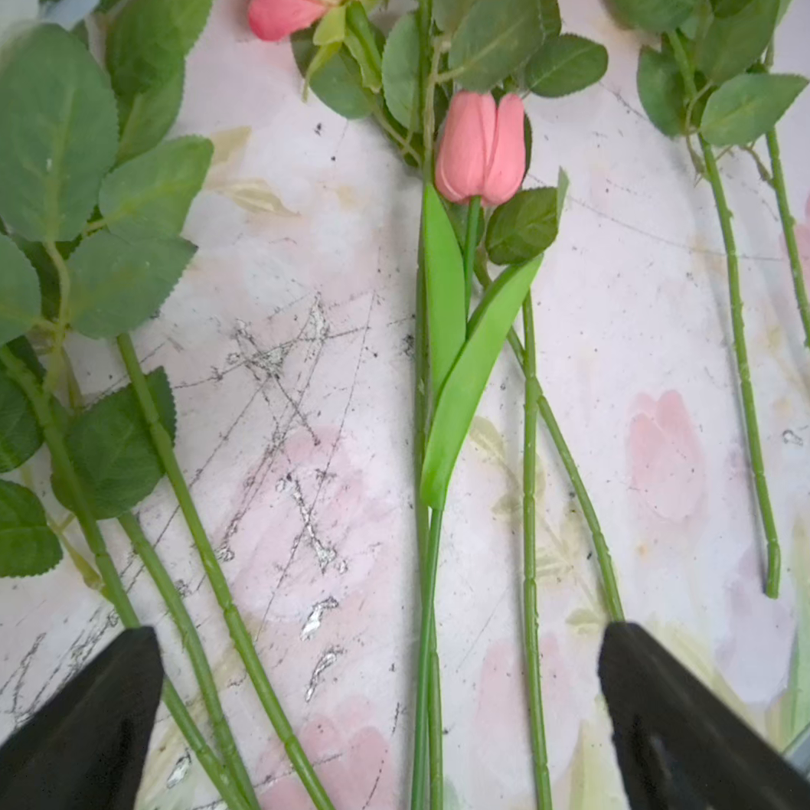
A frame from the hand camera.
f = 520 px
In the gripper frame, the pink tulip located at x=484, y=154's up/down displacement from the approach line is 0.065 m up.
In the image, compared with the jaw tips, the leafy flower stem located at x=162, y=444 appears higher.
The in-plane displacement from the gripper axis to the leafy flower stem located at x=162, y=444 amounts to 0.079 m to the left and 0.020 m down.
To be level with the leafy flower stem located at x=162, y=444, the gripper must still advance 0.092 m.
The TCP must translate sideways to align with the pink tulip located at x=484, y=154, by 0.041 m to the right.
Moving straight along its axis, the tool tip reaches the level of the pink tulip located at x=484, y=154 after 0.155 m.
